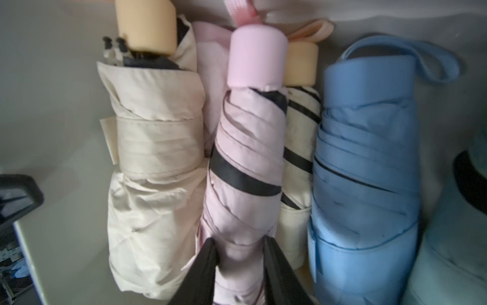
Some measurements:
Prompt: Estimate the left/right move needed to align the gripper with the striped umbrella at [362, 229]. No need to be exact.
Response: Roughly 7 centimeters to the right for the striped umbrella at [362, 229].

